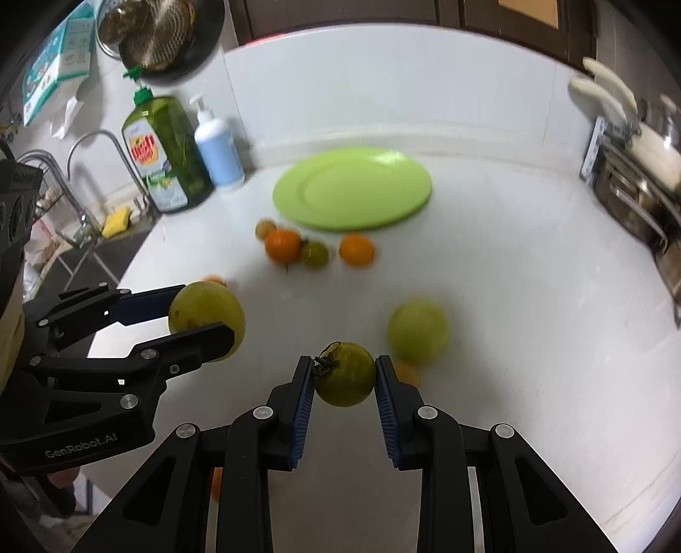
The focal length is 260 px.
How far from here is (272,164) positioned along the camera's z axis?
1.483ft

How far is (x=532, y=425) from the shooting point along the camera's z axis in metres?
0.15

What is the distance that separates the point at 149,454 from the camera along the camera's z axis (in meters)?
0.16

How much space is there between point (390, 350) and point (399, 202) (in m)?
0.19

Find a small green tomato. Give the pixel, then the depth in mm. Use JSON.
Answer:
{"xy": [345, 374], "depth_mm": 103}

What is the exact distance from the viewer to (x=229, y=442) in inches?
2.37

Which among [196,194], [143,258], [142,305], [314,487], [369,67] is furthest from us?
[196,194]

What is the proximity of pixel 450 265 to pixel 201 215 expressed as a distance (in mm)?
391

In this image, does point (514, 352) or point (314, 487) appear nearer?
point (314, 487)

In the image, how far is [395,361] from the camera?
207 mm

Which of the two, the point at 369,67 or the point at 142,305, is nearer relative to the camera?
the point at 142,305

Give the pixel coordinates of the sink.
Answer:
(106, 254)

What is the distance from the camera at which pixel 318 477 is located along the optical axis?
15.6cm

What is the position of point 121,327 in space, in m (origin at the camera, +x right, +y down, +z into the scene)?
(-0.304, 0.048, 0.261)

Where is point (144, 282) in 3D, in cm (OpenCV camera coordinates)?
(-29.5, -1.6, 30.6)

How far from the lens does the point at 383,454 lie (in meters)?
0.16

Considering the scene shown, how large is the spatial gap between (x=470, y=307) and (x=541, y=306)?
87mm

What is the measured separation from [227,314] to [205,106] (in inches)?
15.24

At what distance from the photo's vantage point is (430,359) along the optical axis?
0.598ft
